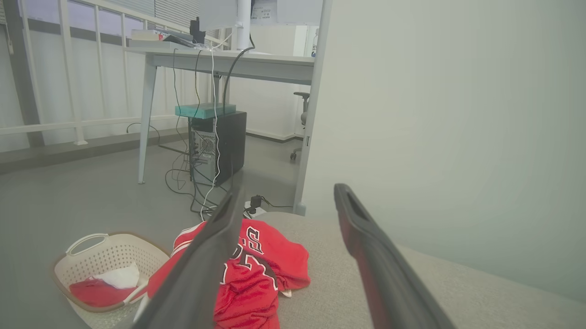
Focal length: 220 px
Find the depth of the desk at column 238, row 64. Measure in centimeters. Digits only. 88.6
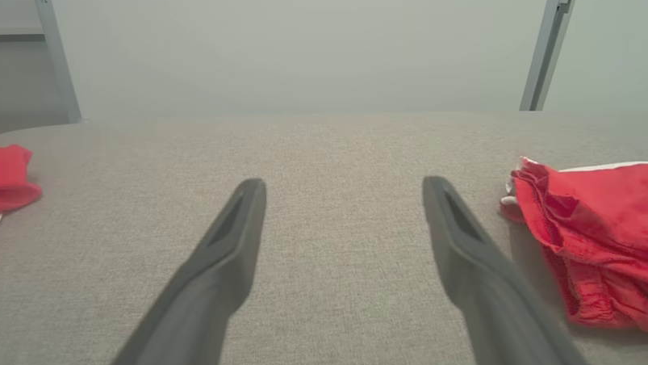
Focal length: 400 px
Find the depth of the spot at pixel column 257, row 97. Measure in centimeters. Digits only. 82.3
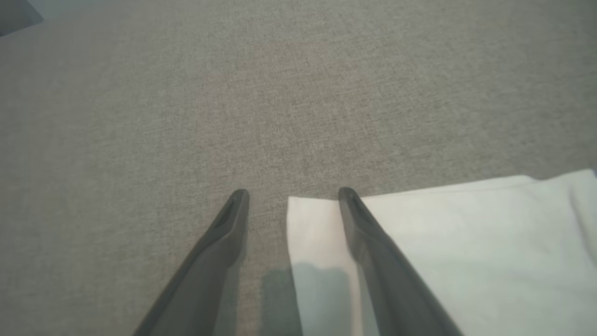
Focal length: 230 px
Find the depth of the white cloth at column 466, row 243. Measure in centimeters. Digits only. 8.6
